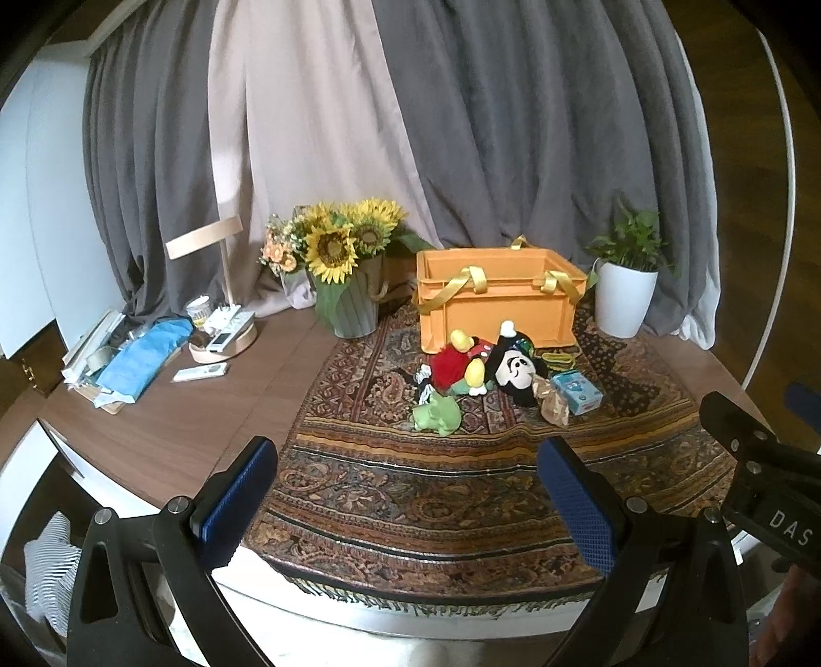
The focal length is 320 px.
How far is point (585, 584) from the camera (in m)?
0.202
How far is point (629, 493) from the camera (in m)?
0.273
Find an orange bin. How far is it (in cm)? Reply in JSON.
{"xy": [526, 288], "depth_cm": 48.2}
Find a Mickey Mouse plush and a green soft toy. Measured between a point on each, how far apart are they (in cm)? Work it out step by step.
Mickey Mouse plush: pixel (511, 364), depth ≈ 43.1 cm
Green soft toy: pixel (440, 415), depth ≈ 38.6 cm
Offset across the image ≈ 12.4 cm
Depth offset = 43.1 - 38.6 = 4.5 cm
Total distance = √(offset across the image² + depth offset²) = √(12.4² + 4.5²) = 13.2 cm
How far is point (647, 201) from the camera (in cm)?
46.0
